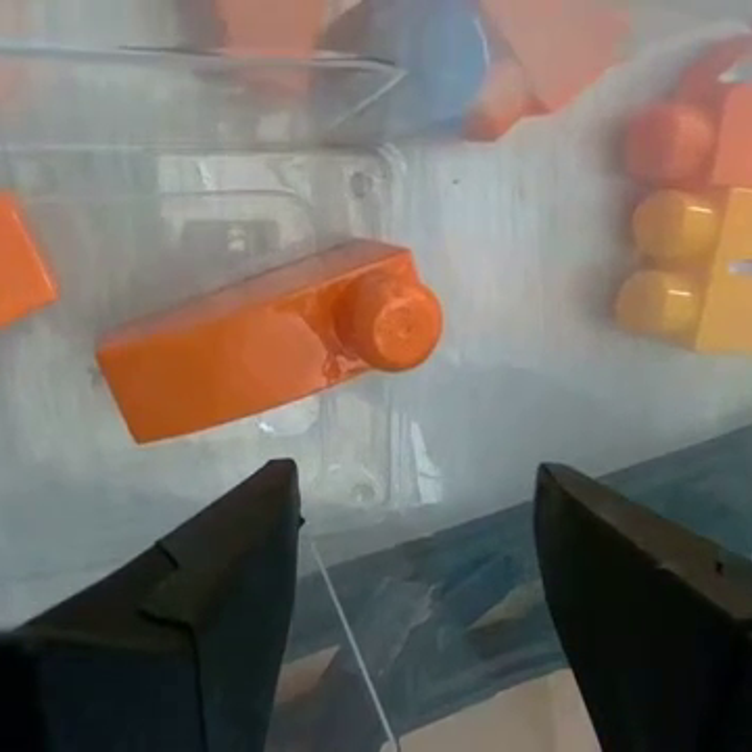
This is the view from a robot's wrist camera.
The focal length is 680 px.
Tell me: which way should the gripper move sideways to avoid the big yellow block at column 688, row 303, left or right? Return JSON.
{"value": "left"}

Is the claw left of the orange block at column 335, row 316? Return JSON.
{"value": false}

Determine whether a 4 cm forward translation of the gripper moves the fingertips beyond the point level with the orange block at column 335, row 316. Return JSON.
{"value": false}

